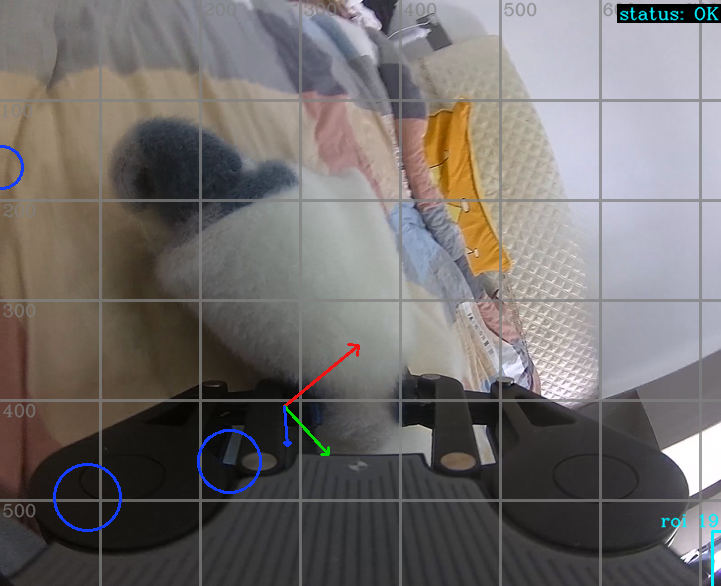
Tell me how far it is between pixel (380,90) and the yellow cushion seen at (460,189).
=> 0.504 m.
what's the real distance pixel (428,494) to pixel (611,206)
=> 1.672 m.
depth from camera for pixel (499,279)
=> 1.354 m.
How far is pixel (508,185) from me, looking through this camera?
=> 1.234 m.
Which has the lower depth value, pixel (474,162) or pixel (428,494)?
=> Pixel (428,494).
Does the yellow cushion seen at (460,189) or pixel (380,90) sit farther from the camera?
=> The yellow cushion seen at (460,189).
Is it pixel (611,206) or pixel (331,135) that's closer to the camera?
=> Pixel (331,135).
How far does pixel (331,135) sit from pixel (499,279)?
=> 1.084 m.
